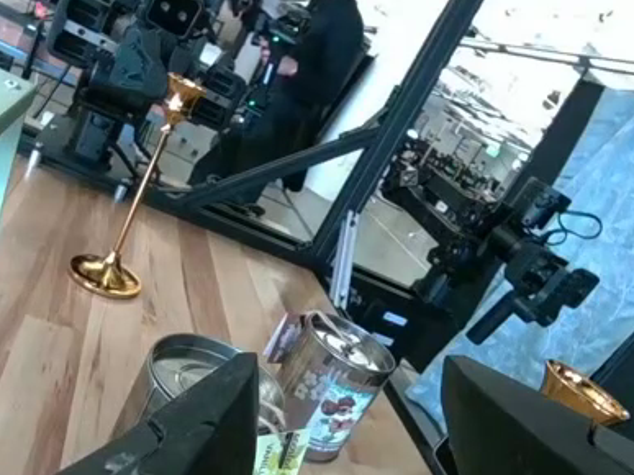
What is the forward (approach-axis) distance from the jaw tips to the gold holder @ (99, 272)? Give it in millimeters.
347
How much lateral travel brings the tool tip in line with the gold holder @ (99, 272)? Give it in millimeters. Count left as positive.
190
